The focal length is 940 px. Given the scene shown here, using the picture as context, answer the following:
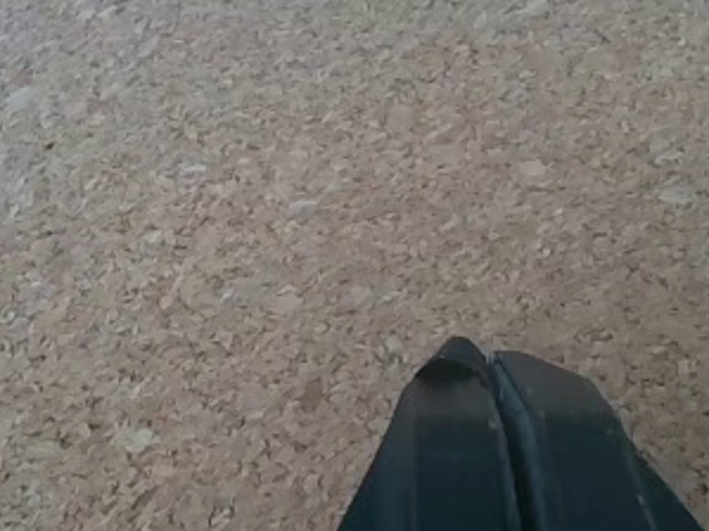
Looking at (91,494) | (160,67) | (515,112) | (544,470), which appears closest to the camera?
(544,470)

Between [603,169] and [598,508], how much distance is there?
2.57 inches

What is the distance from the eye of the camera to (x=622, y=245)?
0.116m

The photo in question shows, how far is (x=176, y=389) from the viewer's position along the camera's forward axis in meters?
0.116

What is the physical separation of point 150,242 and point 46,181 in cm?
2.4

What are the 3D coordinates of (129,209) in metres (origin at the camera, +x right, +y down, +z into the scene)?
(-0.032, -0.008, 0.138)

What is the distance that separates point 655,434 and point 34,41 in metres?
0.128

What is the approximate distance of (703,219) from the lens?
11.6 centimetres

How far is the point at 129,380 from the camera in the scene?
119mm

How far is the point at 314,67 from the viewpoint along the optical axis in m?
0.150

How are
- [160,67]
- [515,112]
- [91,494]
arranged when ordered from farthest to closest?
1. [160,67]
2. [515,112]
3. [91,494]

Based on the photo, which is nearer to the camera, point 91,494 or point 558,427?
point 558,427

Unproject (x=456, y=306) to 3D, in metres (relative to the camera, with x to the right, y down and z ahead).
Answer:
(0.013, 0.005, 0.116)

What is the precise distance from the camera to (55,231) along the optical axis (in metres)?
0.139

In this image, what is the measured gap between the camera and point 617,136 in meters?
0.128

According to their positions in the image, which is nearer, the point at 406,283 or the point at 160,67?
the point at 406,283

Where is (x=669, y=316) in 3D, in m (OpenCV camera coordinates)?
(0.037, 0.006, 0.109)

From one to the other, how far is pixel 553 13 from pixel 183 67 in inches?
2.38

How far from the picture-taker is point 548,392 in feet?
0.290

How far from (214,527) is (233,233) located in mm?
43

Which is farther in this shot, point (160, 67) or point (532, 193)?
point (160, 67)

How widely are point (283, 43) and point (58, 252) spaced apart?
50mm

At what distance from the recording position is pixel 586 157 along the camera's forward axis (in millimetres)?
127
